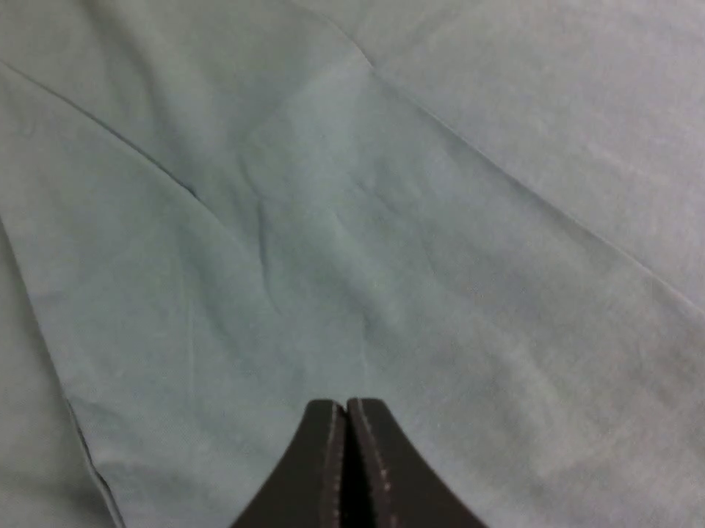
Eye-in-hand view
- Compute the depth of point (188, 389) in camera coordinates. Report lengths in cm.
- About 24.0 centimeters
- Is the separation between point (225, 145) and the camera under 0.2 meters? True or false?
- False
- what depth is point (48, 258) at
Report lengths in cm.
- About 26.2 centimeters
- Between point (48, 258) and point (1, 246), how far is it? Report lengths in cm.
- About 2.3 centimeters
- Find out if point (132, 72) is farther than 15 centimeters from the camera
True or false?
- True
